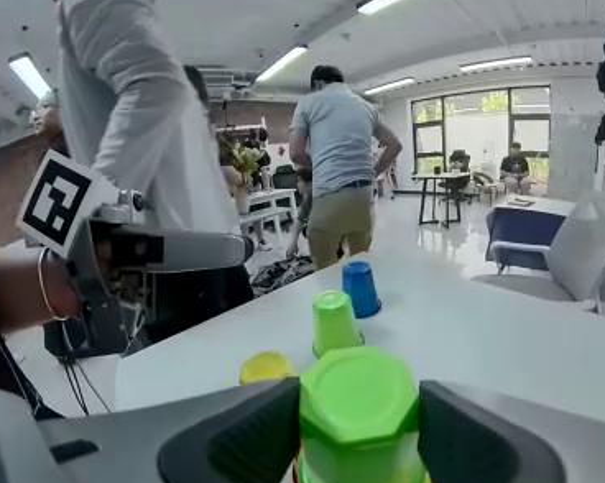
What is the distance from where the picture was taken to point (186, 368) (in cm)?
34.2

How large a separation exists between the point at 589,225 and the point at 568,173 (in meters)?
4.429

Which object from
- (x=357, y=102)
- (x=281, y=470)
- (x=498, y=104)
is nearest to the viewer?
(x=281, y=470)

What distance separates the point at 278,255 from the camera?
3152mm

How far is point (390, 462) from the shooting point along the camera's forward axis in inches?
2.64

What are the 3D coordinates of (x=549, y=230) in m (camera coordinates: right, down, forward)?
(1.477, -0.098, 1.041)

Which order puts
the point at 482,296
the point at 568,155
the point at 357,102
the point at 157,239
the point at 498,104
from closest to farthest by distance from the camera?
the point at 157,239 < the point at 482,296 < the point at 357,102 < the point at 568,155 < the point at 498,104

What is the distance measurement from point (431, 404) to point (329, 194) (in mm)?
1170

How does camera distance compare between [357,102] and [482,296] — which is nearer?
[482,296]

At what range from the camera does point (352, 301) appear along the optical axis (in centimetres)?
37.8

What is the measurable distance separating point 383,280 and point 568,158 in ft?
17.176

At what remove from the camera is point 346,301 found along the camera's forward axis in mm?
291

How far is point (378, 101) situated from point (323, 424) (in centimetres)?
646.1

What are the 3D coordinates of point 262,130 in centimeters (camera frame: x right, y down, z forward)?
(-77.4, -199.9, 441.2)

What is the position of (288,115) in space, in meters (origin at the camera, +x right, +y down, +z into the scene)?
(-0.359, -2.594, 4.959)

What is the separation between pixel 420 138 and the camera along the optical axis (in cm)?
492.2

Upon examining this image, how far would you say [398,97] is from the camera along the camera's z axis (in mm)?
4992

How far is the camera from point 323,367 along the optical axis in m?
0.092

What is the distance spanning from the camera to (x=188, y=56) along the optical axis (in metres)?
3.029

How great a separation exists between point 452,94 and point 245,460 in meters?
6.249

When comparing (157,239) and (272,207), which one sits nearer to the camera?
(157,239)

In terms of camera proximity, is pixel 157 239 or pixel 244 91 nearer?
pixel 157 239

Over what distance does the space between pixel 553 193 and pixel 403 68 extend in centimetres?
360.1
